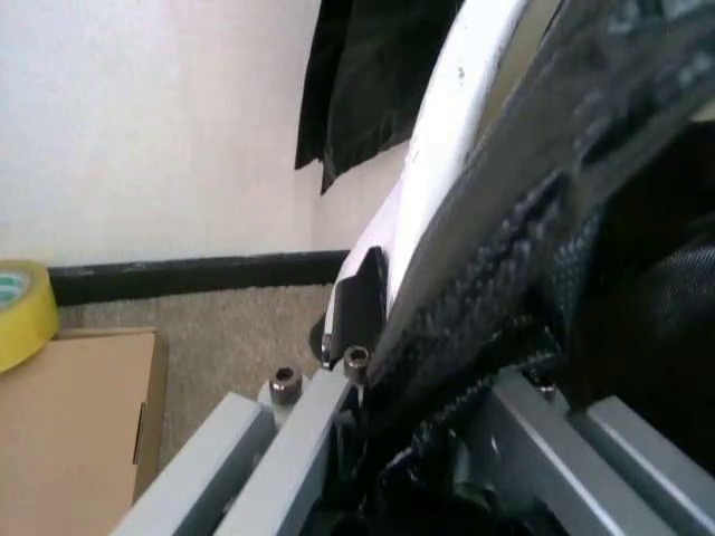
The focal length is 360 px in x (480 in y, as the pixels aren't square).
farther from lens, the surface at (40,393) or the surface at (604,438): The surface at (40,393).
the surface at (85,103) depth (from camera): 13.4 inches.
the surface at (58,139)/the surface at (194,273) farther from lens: The surface at (194,273).
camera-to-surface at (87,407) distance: 14.1 inches.
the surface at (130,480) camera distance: 13.2 inches.
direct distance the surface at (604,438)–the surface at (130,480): 15.4 inches.
